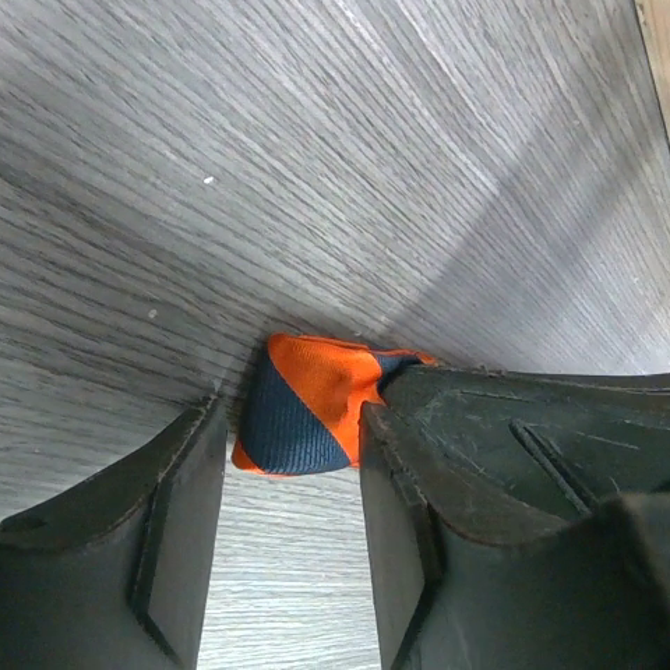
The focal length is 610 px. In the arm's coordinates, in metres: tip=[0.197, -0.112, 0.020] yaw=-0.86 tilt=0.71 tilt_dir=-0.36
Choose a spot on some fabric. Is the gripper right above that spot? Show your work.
Fabric: pixel (321, 376)
Where the gripper would land: (288, 411)
Offset right in the image ≈ 0.009 m
Offset up in the image ≈ 0.008 m
Image right, in the arm's axes = (cos(yaw), sin(yaw)) = (cos(-0.86), sin(-0.86)) = (0.652, -0.758)
Image up, in the arm's axes = (-sin(yaw), cos(yaw)) = (0.758, 0.652)
Move = offset right × image right + offset up × image up = 0.009 × (0.652, -0.758) + 0.008 × (0.758, 0.652) = (0.012, -0.002) m
Goal = tip + move = (0.197, -0.112) + (0.012, -0.002) = (0.209, -0.114) m
Length of the move = √(0.012² + (-0.002)²) = 0.012 m
Lined up (within 0.02 m)? 0.012 < 0.02, so yes
